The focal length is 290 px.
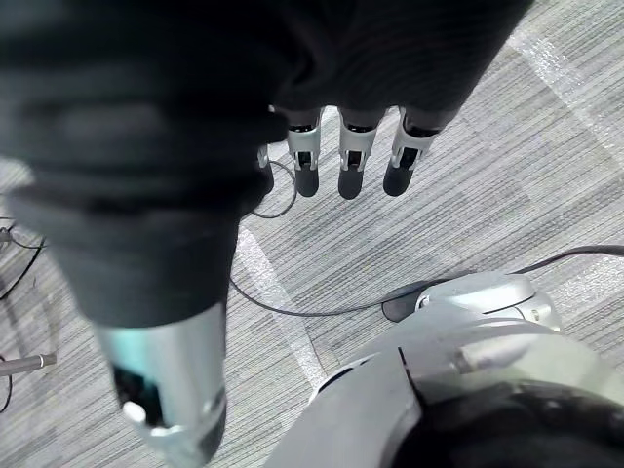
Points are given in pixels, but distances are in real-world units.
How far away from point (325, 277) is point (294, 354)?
0.614ft

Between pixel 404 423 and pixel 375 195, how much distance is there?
23.63 inches

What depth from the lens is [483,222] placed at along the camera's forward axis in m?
0.602

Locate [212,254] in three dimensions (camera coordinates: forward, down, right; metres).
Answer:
(0.068, 0.002, -0.021)

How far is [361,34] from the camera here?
6.9cm

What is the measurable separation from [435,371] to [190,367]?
0.314ft

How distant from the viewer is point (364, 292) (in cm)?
65.6

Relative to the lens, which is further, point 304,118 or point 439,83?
point 304,118

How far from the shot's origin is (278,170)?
0.741 metres

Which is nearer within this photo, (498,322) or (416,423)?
(416,423)

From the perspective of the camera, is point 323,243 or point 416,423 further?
point 323,243

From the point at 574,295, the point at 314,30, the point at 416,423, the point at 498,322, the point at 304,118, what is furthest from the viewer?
the point at 574,295

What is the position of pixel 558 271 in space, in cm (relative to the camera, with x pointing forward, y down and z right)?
(56.9, 4.7, 45.7)

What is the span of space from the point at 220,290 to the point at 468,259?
628mm

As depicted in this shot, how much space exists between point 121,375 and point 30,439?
4.217ft

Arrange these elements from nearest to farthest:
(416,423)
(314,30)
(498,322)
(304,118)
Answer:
(314,30) → (416,423) → (304,118) → (498,322)

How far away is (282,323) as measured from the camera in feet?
2.317

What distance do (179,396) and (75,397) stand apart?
110.4 cm

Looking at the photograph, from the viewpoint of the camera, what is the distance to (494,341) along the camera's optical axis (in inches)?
5.36

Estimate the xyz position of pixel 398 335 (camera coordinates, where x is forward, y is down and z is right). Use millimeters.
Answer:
(231, 68, 71)

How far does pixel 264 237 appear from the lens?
73.8 cm

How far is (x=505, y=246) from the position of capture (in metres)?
0.589

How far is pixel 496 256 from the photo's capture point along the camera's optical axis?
0.591 meters
